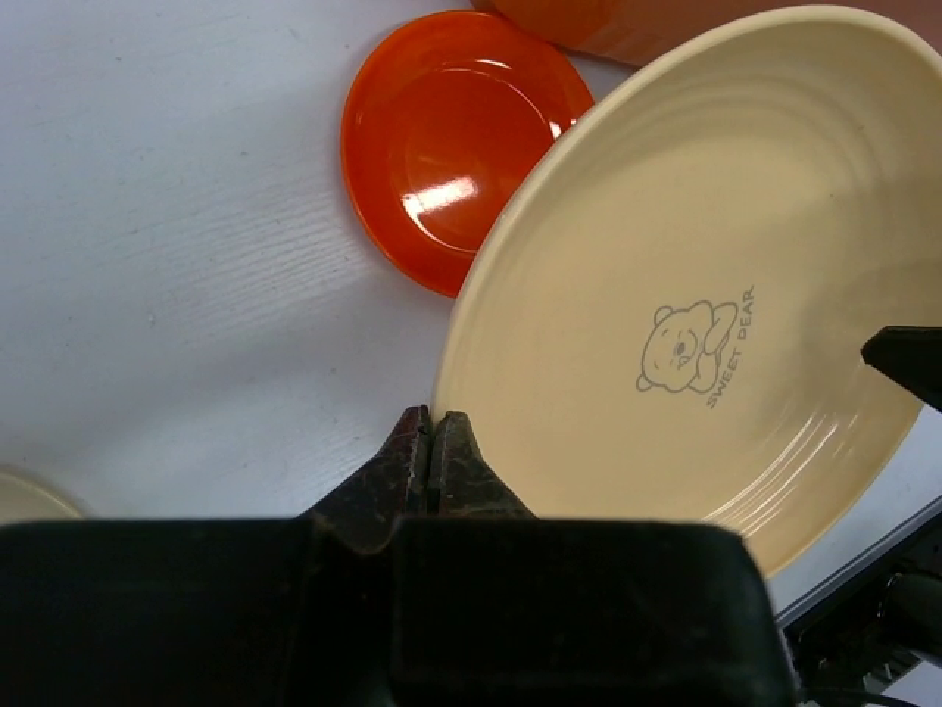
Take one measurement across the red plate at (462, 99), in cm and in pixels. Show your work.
Actual size ≈ 13.4 cm
Edge pixels: (370, 235), (516, 30)
Apparent size = √((516 − 370)² + (235 − 30)²) = 252 px
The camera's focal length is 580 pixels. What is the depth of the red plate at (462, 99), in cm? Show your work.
Distance from the camera = focal length × actual size / apparent size = 580 × 13.4 / 252 = 30.8 cm
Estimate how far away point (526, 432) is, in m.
0.169
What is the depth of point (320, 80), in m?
0.290
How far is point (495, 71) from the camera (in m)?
0.306
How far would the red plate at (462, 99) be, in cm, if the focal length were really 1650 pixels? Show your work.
Distance from the camera = focal length × actual size / apparent size = 1650 × 13.4 / 252 = 87.7 cm
